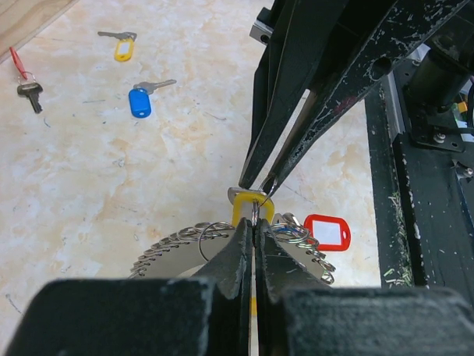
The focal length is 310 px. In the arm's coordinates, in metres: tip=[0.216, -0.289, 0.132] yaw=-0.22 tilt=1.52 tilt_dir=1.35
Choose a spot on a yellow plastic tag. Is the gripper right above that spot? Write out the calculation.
Yellow plastic tag: pixel (243, 201)
Where the gripper would land: (245, 301)
Gap right in the picture ≈ -0.006 m
Gap up in the picture ≈ 0.016 m
Picture right, in the arm's axes = (cos(yaw), sin(yaw)) = (cos(-0.22), sin(-0.22)) = (0.976, -0.218)
Picture up, in the arm's axes = (-sin(yaw), cos(yaw)) = (0.218, 0.976)
Move = gap right × picture right + gap up × picture up = -0.006 × (0.976, -0.218) + 0.016 × (0.218, 0.976) = (-0.002, 0.017) m
New position = tip + move = (0.216, -0.289) + (-0.002, 0.017) = (0.214, -0.272) m
Length of the move = √((-0.002)² + 0.017²) = 0.017 m
Lined up (within 0.02 m)? 0.017 < 0.02, so yes
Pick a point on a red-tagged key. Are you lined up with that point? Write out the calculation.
Red-tagged key: pixel (18, 62)
Where the gripper would land: (245, 301)
Gap right in the picture ≈ -0.274 m
Gap up in the picture ≈ 0.249 m
Picture right, in the arm's axes = (cos(yaw), sin(yaw)) = (cos(-0.22), sin(-0.22)) = (0.976, -0.218)
Picture up, in the arm's axes = (-sin(yaw), cos(yaw)) = (0.218, 0.976)
Move = gap right × picture right + gap up × picture up = -0.274 × (0.976, -0.218) + 0.249 × (0.218, 0.976) = (-0.213, 0.303) m
New position = tip + move = (0.216, -0.289) + (-0.213, 0.303) = (0.003, 0.014) m
Length of the move = √((-0.213)² + 0.303²) = 0.370 m
Lined up (within 0.02 m)? 0.370 ≥ 0.02, so no
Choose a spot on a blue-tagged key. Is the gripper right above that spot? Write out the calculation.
Blue-tagged key: pixel (137, 95)
Where the gripper would land: (245, 301)
Gap right in the picture ≈ -0.136 m
Gap up in the picture ≈ 0.226 m
Picture right, in the arm's axes = (cos(yaw), sin(yaw)) = (cos(-0.22), sin(-0.22)) = (0.976, -0.218)
Picture up, in the arm's axes = (-sin(yaw), cos(yaw)) = (0.218, 0.976)
Move = gap right × picture right + gap up × picture up = -0.136 × (0.976, -0.218) + 0.226 × (0.218, 0.976) = (-0.083, 0.250) m
New position = tip + move = (0.216, -0.289) + (-0.083, 0.250) = (0.133, -0.039) m
Length of the move = √((-0.083)² + 0.250²) = 0.263 m
Lined up (within 0.02 m)? 0.263 ≥ 0.02, so no
